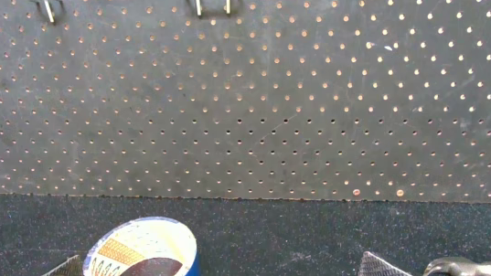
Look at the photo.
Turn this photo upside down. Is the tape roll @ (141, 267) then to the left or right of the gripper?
Right

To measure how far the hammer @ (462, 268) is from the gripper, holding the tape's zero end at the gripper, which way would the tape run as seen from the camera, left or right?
Right

